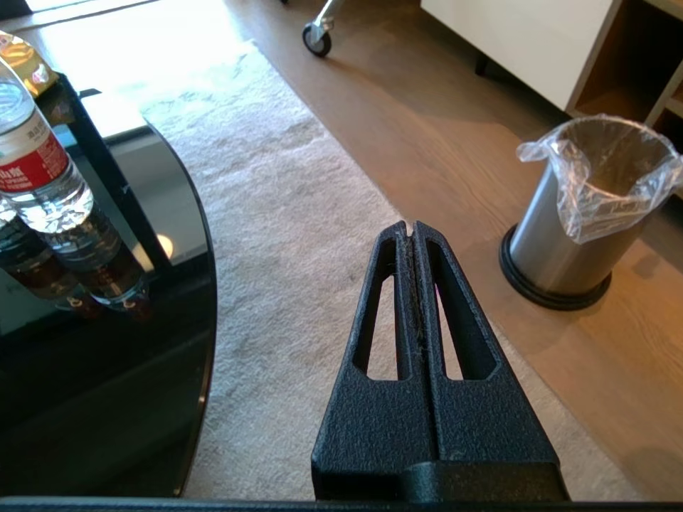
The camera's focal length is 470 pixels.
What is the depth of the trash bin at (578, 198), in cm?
84.3
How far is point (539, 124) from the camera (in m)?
1.288
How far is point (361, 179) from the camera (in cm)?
112.4
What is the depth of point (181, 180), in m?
0.486
